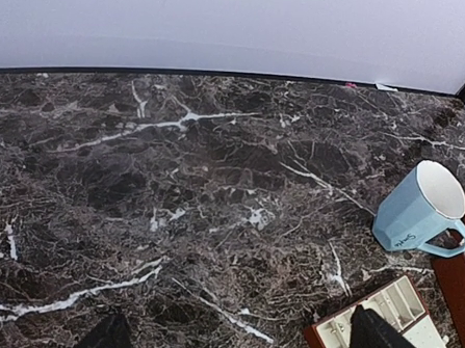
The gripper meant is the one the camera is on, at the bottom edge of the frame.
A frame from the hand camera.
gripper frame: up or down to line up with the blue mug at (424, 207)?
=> You'd move down.
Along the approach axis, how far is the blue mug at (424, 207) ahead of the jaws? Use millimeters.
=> Estimated 224 mm.
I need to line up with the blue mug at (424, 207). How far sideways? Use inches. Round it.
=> Estimate: 8 in to the right.
